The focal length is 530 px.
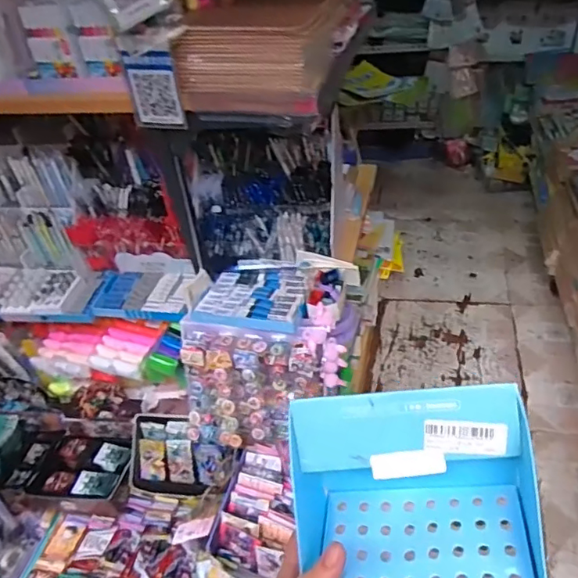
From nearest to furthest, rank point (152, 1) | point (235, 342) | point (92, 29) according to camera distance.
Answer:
1. point (152, 1)
2. point (92, 29)
3. point (235, 342)

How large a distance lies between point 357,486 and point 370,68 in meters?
1.92

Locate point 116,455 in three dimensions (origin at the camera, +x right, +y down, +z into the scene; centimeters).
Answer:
(-41.1, 40.2, 130.6)

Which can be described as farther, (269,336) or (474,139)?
(474,139)

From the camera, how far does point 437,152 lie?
2509mm

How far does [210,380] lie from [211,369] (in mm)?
32

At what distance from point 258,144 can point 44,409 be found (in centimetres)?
86.2

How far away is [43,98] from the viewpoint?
110.7cm

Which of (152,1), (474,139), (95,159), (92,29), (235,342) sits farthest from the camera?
(474,139)

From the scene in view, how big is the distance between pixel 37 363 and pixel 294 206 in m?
0.76

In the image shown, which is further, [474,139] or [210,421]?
[474,139]

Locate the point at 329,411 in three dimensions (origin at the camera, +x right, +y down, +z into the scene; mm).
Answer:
(29, 86, 367)

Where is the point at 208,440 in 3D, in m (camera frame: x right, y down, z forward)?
(-0.178, 0.341, 1.198)

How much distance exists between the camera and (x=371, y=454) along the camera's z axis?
37.0cm

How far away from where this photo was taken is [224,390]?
1.16 metres

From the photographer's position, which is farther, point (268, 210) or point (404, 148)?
point (404, 148)

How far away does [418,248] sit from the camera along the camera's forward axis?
2005mm

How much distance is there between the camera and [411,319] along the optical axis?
5.650 feet

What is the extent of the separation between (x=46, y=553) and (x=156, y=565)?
0.835ft

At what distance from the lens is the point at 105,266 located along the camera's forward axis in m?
1.37

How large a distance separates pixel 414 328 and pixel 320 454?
1371mm

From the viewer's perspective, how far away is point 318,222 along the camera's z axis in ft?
3.86

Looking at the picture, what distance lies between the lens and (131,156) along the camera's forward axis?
129.9cm
